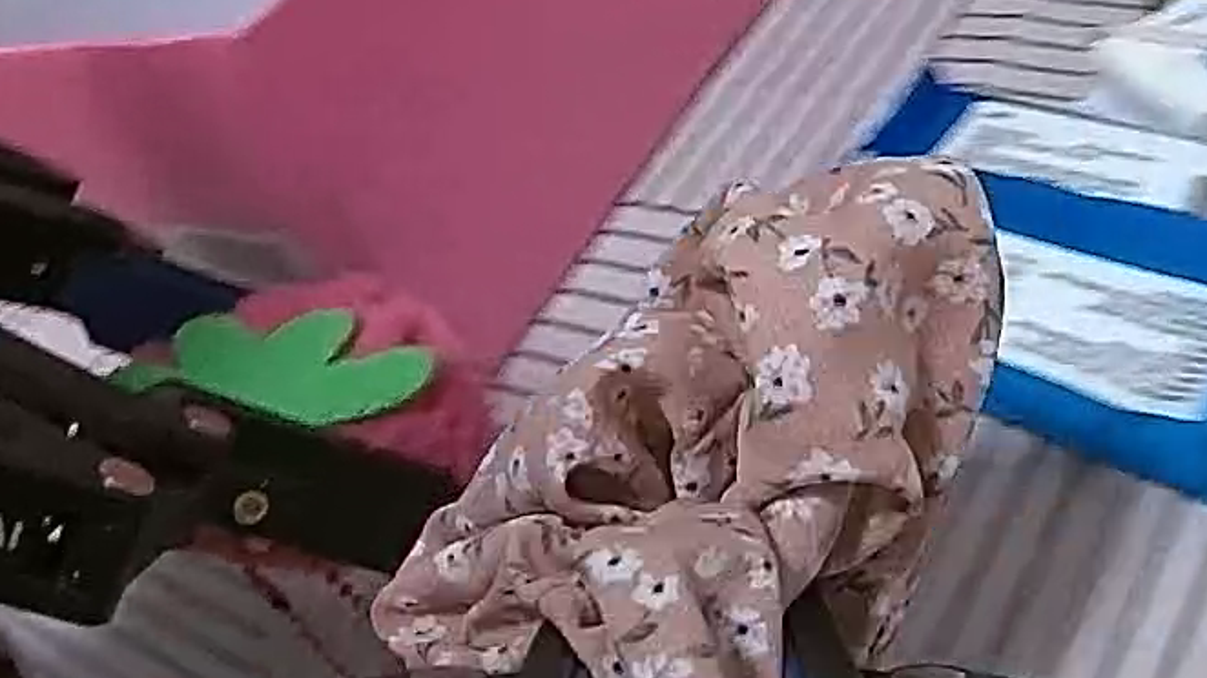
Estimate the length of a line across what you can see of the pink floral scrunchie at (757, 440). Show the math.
Real size ≈ 4.8 cm
Edge pixels: (476, 477), (909, 595)
Size in pixels = √((909 − 476)² + (595 − 477)²) = 449 px
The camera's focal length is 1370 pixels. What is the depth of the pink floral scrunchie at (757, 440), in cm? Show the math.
Distance from the camera = focal length × real size / size in pixels = 1370 × 4.8 / 449 = 14.6 cm
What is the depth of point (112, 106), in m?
0.277
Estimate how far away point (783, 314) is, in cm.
13.9
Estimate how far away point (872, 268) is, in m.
0.142
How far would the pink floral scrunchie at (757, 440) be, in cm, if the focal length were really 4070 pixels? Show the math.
Distance from the camera = focal length × real size / size in pixels = 4070 × 4.8 / 449 = 43.5 cm
